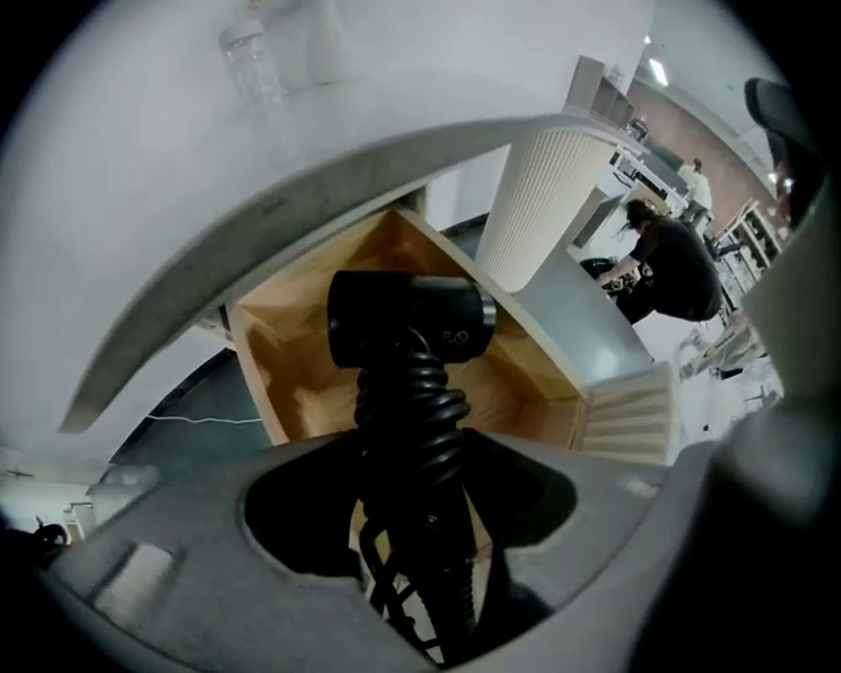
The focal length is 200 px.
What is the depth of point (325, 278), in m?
0.220
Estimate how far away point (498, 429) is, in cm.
21.8
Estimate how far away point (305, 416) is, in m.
0.171
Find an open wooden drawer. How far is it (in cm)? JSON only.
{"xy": [292, 358], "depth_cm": 22.0}
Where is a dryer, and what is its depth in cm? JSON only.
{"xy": [408, 320], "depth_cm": 10.7}
